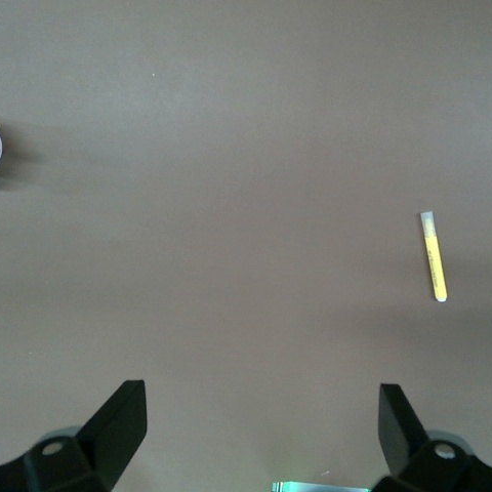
Where does the yellow pen at (x=427, y=215) sit laterally compared with the fingertips?
Answer:
right by 20.1cm
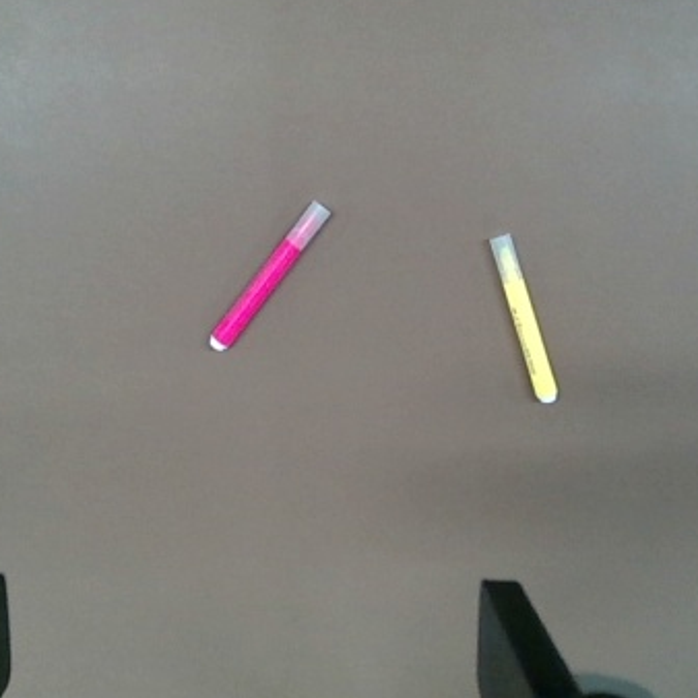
Where does the magenta pen at (x=314, y=215) sit laterally compared with the fingertips?
Answer:
right by 2.2cm
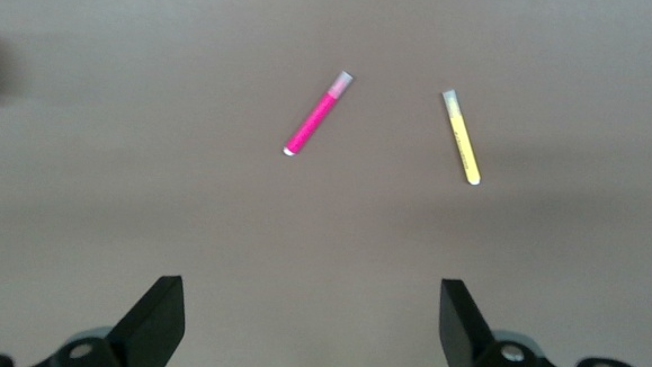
Where does the yellow pen at (x=450, y=97) sit laterally compared with the fingertips?
Answer:
right by 15.3cm
